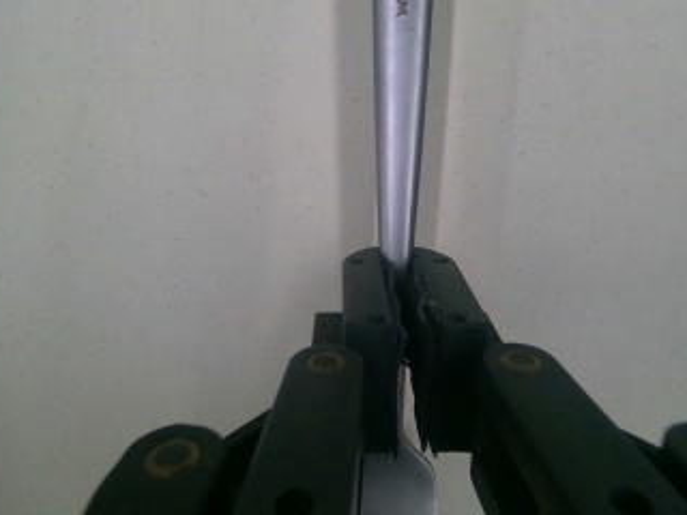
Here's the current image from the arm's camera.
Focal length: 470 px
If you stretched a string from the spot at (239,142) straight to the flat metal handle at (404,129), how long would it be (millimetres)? 54 mm.
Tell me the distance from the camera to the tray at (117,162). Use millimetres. 125 mm.
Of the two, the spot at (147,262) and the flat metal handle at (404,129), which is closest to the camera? The flat metal handle at (404,129).
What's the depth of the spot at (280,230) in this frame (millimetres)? 125 mm.
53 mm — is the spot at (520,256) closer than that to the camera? No.
